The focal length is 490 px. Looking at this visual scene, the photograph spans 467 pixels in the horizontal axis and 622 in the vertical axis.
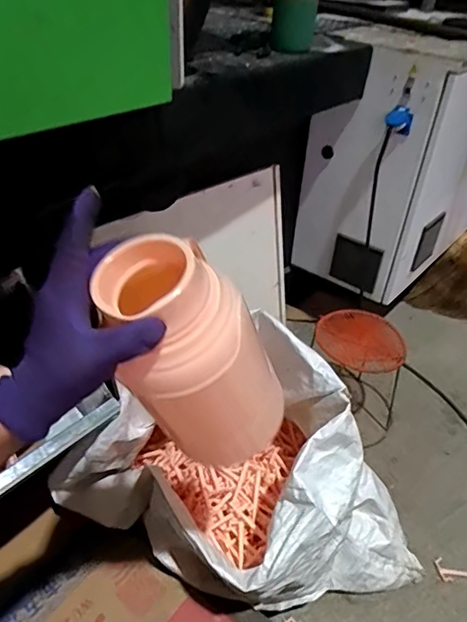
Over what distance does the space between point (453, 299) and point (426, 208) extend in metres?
0.551

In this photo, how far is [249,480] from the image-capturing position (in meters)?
0.897

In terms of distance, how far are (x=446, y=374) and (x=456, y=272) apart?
1.444ft

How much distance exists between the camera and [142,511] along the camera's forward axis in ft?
2.798

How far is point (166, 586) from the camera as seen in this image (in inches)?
31.53

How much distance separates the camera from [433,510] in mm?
1105

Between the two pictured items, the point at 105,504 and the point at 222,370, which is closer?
the point at 222,370

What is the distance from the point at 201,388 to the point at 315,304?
1292 mm

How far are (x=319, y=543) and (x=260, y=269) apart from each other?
2.375 ft

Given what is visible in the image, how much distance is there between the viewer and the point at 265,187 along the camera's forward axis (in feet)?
3.901

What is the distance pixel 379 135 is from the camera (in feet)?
3.946

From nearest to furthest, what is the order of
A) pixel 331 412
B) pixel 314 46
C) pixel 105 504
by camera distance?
pixel 331 412
pixel 105 504
pixel 314 46

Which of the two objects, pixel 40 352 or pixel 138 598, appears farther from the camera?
pixel 138 598

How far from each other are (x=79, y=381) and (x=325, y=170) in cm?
114.0

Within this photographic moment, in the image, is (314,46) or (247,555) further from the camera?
(314,46)

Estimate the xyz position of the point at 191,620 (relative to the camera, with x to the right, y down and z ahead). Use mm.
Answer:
(-68, 497, 778)

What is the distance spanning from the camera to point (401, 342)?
4.037 ft

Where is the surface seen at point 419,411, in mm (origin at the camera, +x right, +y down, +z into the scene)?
(514, 279, 1350)

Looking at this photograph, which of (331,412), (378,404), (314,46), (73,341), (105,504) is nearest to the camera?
(73,341)

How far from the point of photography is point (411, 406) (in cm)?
136.2

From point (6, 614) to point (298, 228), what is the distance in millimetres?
1173

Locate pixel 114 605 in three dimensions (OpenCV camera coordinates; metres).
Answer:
(-0.192, 0.476, 0.784)

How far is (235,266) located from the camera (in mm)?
1204
